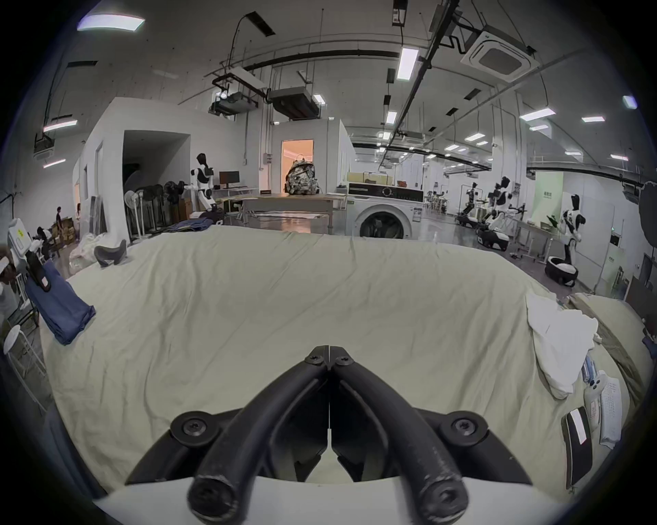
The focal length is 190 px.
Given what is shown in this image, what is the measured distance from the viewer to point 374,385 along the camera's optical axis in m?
0.07

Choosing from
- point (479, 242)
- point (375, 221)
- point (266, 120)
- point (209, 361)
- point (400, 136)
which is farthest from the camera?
point (400, 136)

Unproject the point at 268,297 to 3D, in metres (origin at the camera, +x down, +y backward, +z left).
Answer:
(0.081, -0.429, 0.139)

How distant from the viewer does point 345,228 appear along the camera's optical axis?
1505 millimetres

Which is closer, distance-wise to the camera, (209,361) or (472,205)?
(209,361)

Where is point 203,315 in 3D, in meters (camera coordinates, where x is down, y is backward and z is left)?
(0.112, -0.348, 0.264)

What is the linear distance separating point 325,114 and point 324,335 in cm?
881.5

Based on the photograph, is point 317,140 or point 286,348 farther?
point 317,140

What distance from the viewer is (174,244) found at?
0.71 meters

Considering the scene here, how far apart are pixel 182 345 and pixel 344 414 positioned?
343mm

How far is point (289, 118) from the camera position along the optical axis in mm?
5084

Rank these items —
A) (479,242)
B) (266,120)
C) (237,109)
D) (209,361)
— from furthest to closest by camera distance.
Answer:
(266,120), (237,109), (479,242), (209,361)

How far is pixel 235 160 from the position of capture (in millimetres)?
5184

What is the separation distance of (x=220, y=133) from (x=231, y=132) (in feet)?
1.46

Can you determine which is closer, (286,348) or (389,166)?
(286,348)

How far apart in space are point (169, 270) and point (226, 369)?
45.9 cm

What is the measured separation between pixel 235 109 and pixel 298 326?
6.83 m

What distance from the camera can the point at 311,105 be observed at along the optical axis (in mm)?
4534

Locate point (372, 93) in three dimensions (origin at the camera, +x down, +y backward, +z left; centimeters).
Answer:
(-655.0, -552.4, -171.4)

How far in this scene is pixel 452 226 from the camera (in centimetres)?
515.5

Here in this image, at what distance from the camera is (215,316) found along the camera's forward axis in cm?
35.0

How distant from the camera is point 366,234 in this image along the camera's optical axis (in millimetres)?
1528

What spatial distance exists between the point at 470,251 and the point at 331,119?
6.37 metres
